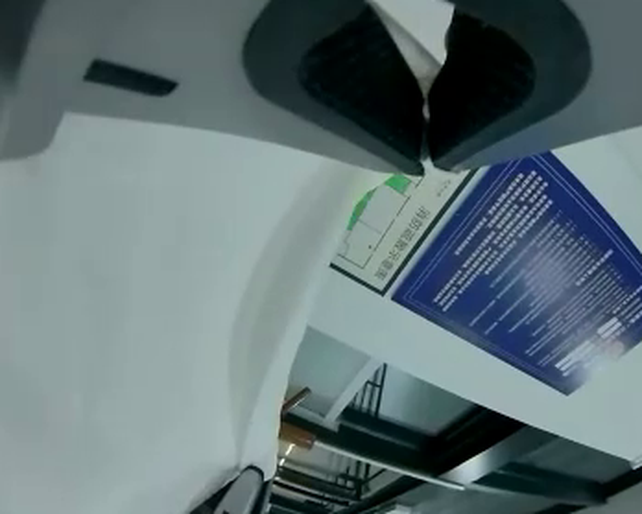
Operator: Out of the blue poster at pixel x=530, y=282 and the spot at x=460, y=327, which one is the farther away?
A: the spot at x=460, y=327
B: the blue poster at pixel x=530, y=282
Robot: A
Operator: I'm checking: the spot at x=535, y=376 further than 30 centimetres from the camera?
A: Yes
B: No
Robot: A
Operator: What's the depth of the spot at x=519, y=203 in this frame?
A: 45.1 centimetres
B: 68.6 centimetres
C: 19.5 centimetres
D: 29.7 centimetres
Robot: D
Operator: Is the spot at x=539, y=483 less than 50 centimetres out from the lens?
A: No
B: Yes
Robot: A
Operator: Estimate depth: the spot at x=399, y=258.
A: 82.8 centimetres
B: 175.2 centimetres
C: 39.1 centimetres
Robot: C
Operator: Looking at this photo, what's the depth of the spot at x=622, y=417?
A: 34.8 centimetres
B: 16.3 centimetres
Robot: A
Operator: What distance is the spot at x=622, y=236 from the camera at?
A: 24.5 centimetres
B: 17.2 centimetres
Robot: A
